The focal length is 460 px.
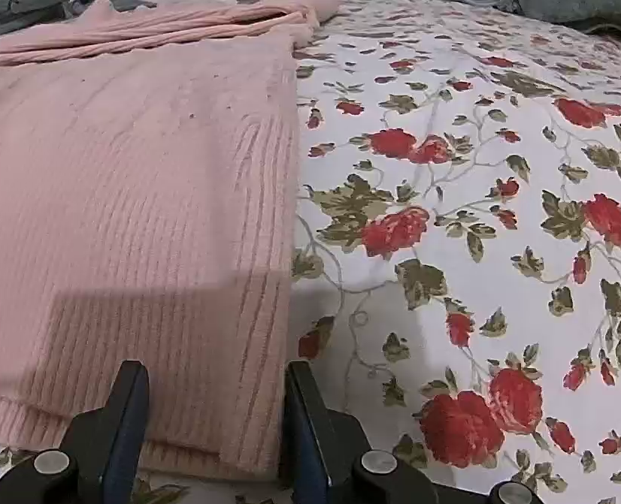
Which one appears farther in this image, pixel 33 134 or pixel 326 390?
pixel 33 134

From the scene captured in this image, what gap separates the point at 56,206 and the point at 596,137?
0.684ft

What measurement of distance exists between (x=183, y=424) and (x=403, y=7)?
0.497 metres

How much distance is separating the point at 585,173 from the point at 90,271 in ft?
0.570

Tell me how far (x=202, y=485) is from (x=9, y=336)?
0.075 meters

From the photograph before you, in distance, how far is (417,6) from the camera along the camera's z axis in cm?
47.3

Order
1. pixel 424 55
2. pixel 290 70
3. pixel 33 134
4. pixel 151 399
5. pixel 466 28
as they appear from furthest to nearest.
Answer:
pixel 466 28, pixel 424 55, pixel 290 70, pixel 33 134, pixel 151 399

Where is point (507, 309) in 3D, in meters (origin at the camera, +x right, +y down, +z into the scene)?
(0.058, 0.016, 0.126)

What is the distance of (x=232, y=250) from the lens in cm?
12.3

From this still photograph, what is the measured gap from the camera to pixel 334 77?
20.1 cm

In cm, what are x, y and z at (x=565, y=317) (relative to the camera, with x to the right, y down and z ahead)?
(7.9, 1.9, 12.6)

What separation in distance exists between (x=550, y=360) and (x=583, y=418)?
0.021 m

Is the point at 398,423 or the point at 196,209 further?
the point at 196,209

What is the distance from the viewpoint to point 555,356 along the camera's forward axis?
12.1cm

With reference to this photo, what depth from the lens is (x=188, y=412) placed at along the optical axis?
0.106 metres

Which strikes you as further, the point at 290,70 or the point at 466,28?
the point at 466,28

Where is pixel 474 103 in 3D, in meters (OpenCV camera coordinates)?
(0.069, -0.059, 0.175)

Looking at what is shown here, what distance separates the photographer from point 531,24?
1.496 ft

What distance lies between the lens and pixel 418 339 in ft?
0.398

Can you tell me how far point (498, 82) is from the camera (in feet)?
0.634

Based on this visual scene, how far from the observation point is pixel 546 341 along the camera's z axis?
0.402ft

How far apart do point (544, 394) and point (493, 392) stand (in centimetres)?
1.7

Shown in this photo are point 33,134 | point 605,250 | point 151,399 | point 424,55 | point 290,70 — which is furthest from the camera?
point 424,55
